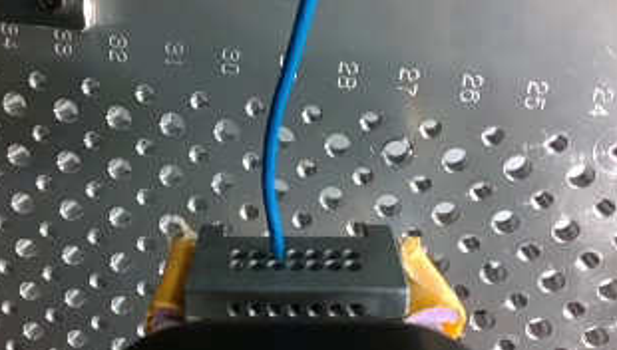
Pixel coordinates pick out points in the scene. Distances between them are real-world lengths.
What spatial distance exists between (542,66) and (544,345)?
10.3 cm

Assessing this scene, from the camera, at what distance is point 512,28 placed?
18.8 centimetres

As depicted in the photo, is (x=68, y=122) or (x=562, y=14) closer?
(x=562, y=14)

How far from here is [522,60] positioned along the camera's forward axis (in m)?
0.191

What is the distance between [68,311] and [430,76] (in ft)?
0.569

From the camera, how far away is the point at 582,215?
20.6cm

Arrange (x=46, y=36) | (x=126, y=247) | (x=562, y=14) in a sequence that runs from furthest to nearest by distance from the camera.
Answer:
1. (x=126, y=247)
2. (x=46, y=36)
3. (x=562, y=14)

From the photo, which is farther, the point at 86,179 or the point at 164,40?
the point at 86,179

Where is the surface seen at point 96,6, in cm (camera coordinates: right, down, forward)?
(-7.2, -5.7, 20.1)

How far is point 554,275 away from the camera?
0.217m

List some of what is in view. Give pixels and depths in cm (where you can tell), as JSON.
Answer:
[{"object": "numbered perforated table", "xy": [508, 217], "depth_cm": 21.0}, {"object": "dark block", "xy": [299, 293], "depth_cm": 10.3}, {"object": "blue cable", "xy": [269, 170]}]

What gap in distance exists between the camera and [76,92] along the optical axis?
0.213 m

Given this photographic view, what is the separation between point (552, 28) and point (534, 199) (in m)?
0.057

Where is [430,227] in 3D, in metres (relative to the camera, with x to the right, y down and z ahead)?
(0.043, 0.019, 0.214)

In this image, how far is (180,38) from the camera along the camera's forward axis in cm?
20.2

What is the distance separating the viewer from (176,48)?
20.3 centimetres

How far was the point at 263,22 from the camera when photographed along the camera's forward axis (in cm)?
19.7

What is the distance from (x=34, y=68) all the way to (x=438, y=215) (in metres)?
0.154
